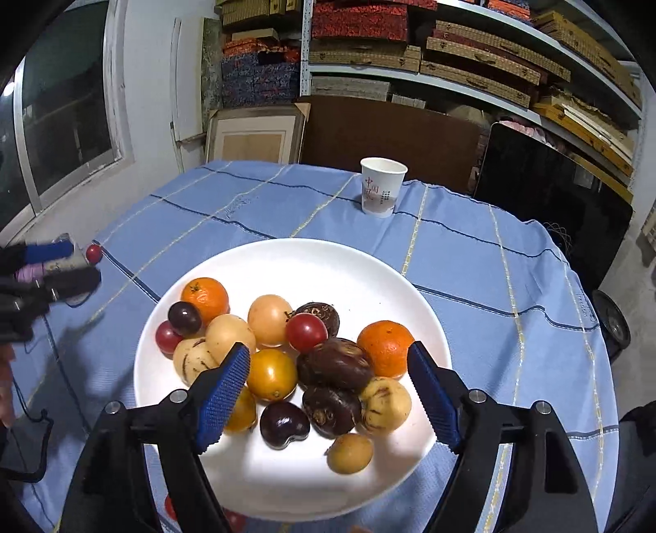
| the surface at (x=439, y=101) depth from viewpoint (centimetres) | 91 |
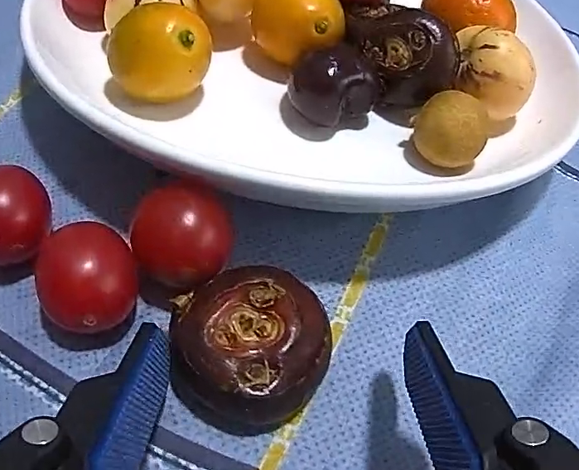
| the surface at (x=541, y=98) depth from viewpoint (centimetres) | 20 |
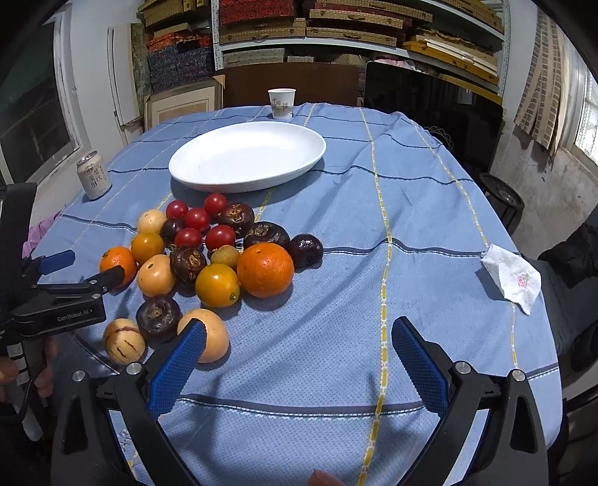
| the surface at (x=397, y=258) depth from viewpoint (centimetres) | 22 |
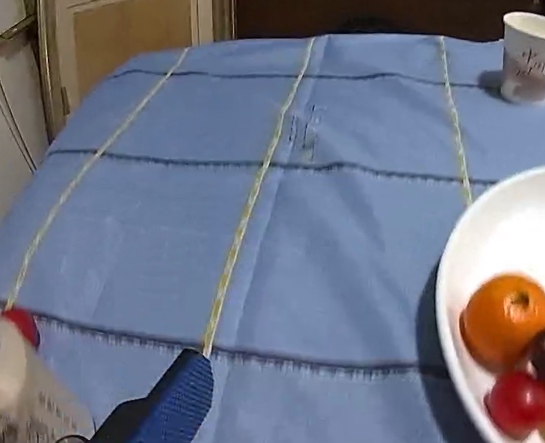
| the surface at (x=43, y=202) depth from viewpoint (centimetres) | 35 |
